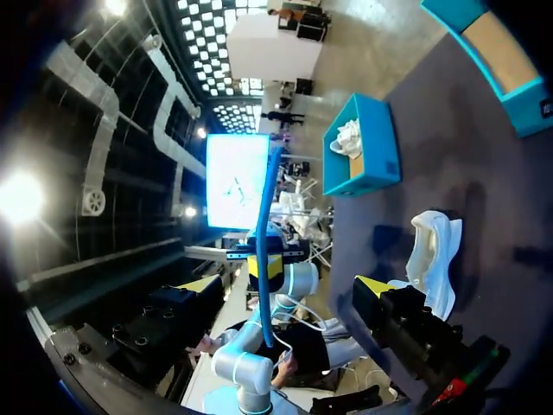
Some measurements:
Q: Distance of the spot at pixel 425,289 from the lens in feet? Reply in plain English.
A: Around 0.8 feet.
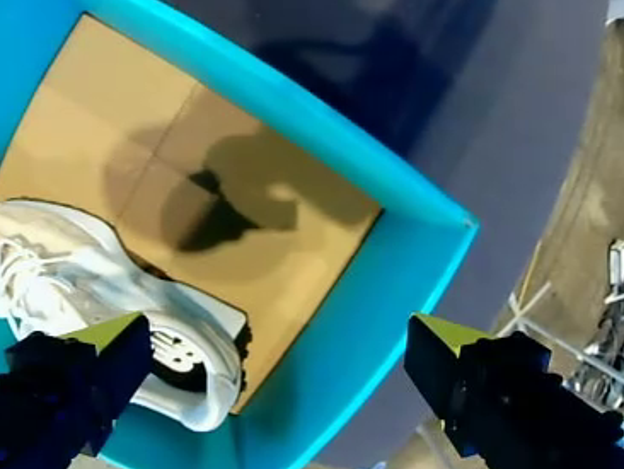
Q: Distance of the spot at pixel 340,24 from the lens in feet? Reply in plain English.
A: Around 1.0 feet.
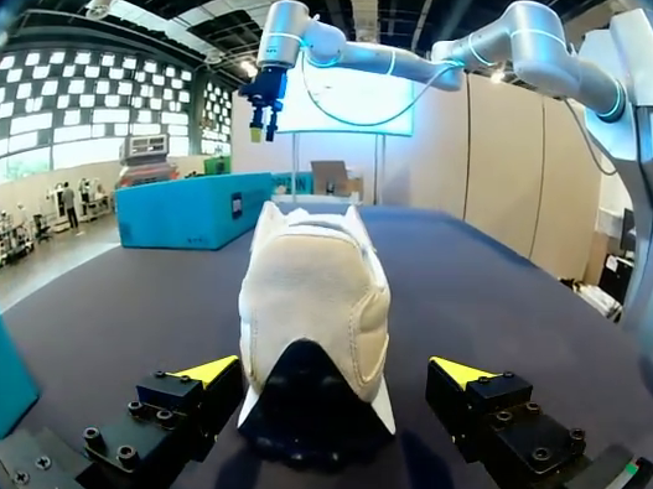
Q: Distance of the beige shoe at 315,295 from the lens in feet? Reply in plain English.
A: Around 0.3 feet.
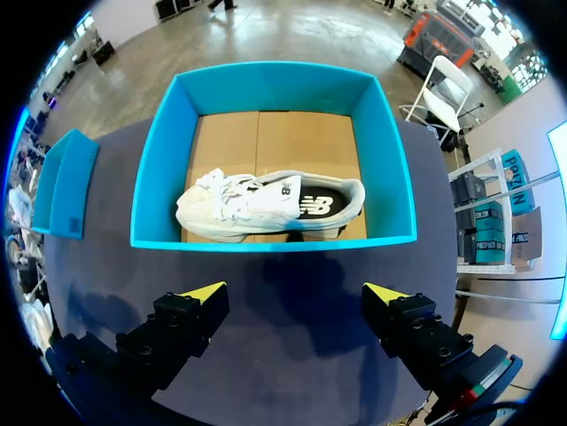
Q: Distance of the shoe at 267,207 from the lens in feet? Reply in plain English.
A: Around 0.7 feet.
